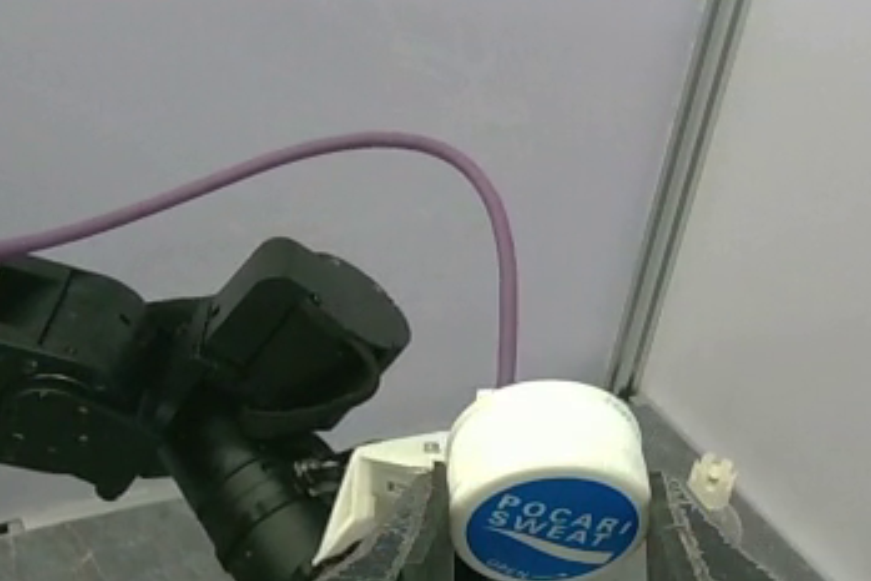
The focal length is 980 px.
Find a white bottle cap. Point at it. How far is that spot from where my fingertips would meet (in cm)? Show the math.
Where the fingertips would meet: pixel (554, 500), depth ≈ 14.9 cm
White bottle cap: pixel (547, 467), depth ≈ 12.7 cm
Forward = object depth − fingertip depth = 12.7 − 14.9 = -2.2 cm
Right of the fingertips ≈ -0.1 cm
Down from the fingertips ≈ -0.7 cm
Total distance = √(forward² + right² + down²) = √((-2.2)² + (-0.1)² + (-0.7)²) = 2.3 cm
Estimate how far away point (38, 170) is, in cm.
70.0
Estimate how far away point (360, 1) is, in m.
0.756
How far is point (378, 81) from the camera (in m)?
0.800
